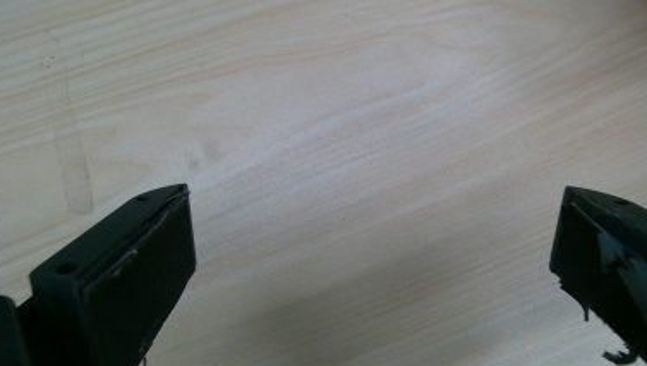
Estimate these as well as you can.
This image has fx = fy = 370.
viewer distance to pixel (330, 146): 0.143m.
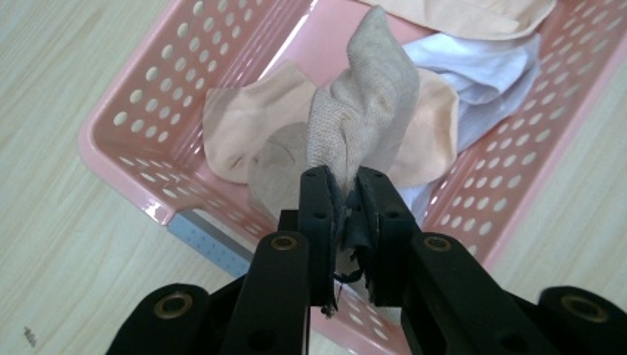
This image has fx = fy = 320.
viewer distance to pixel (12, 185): 0.243m.
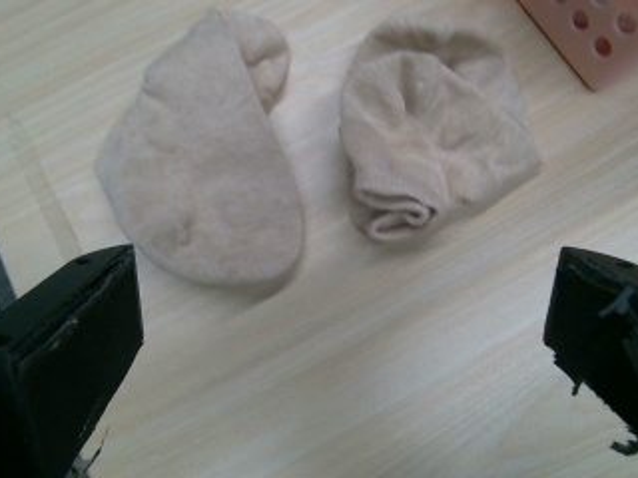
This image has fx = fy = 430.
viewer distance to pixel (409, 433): 0.182m.
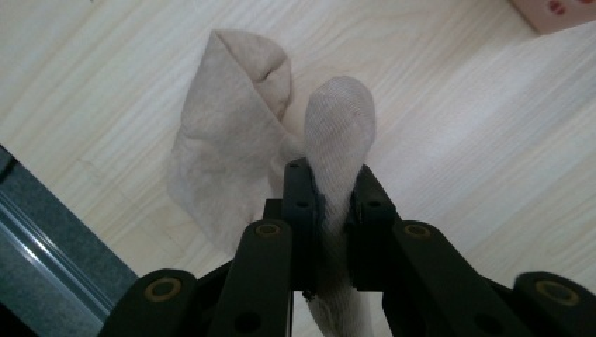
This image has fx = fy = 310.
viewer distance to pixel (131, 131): 0.189m.
